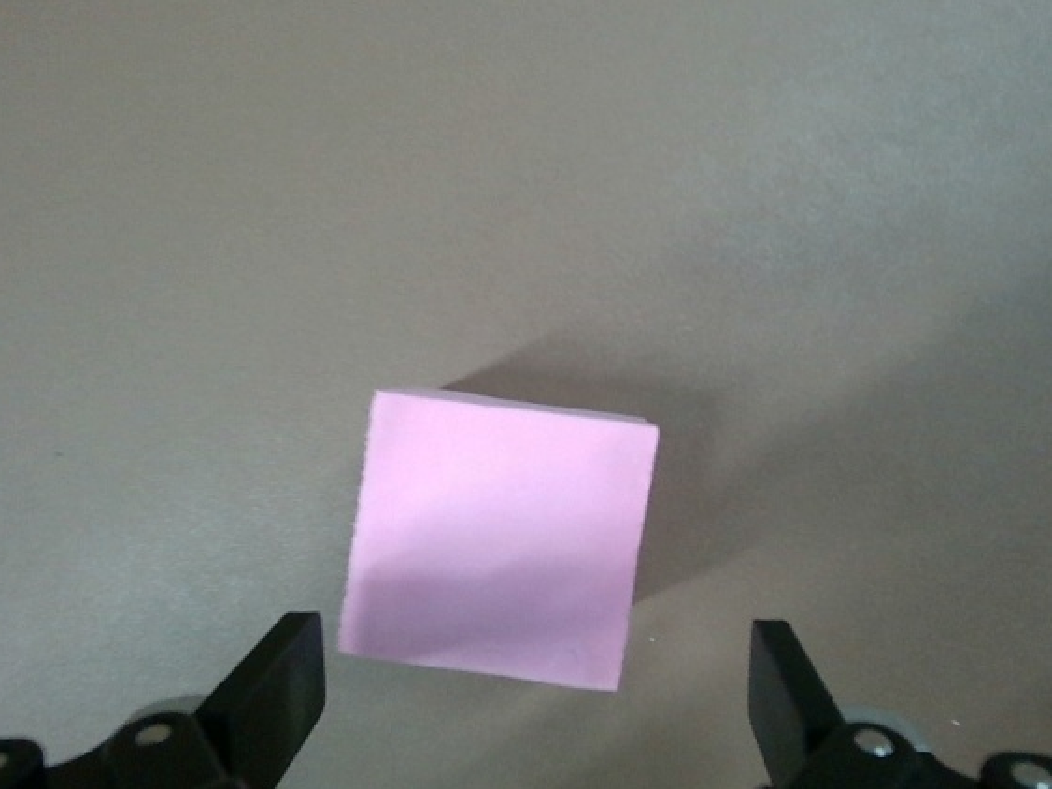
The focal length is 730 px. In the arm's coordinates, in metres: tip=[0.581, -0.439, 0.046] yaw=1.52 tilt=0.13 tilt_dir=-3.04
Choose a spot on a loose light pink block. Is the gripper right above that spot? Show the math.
Loose light pink block: pixel (497, 539)
Where the gripper would land: (537, 655)
Offset right in the image ≈ -0.007 m
Offset up in the image ≈ 0.028 m
Image right, in the arm's axes = (cos(yaw), sin(yaw)) = (cos(1.52), sin(1.52)) = (0.051, 0.999)
Image up, in the arm's axes = (-sin(yaw), cos(yaw)) = (-0.999, 0.051)
Move = offset right · image right + offset up · image up = -0.007 · (0.051, 0.999) + 0.028 · (-0.999, 0.051) = (-0.028, -0.006) m
New position = tip + move = (0.581, -0.439) + (-0.028, -0.006) = (0.553, -0.445) m
Length of the move = √((-0.028)² + (-0.006)²) = 0.029 m
Lined up (within 0.02 m)? 0.029 ≥ 0.02, so no
